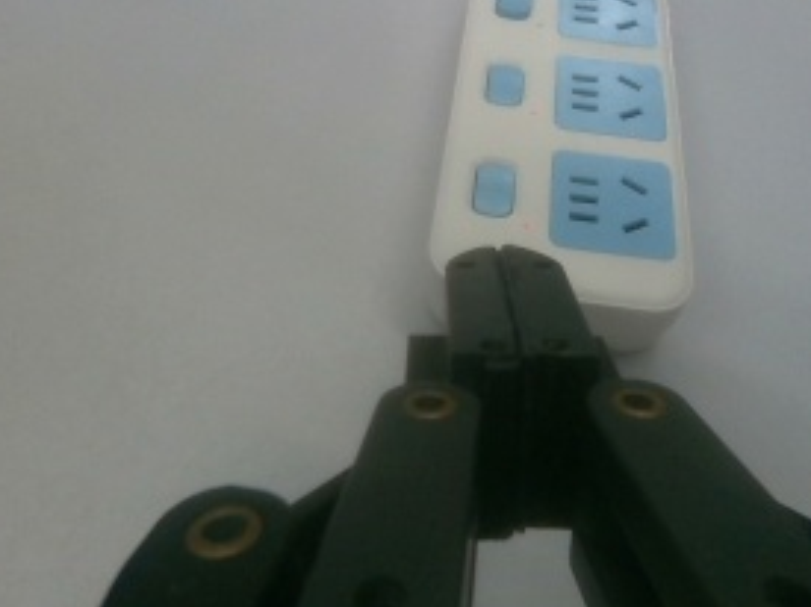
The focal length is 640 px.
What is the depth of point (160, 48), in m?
0.246
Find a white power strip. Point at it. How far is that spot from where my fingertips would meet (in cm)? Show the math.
Where the fingertips would meet: pixel (491, 305), depth ≈ 11.2 cm
White power strip: pixel (561, 184), depth ≈ 18.2 cm
Forward = object depth - fingertip depth = 18.2 - 11.2 = 7.0 cm
Right of the fingertips ≈ 2.6 cm
Down from the fingertips ≈ -2.9 cm
Distance = √(forward² + right² + down²) = √(7.0² + 2.6² + (-2.9)²) = 8.0 cm
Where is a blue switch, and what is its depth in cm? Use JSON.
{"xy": [496, 175], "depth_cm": 18.3}
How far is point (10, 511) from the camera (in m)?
0.157
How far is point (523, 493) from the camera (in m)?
0.081
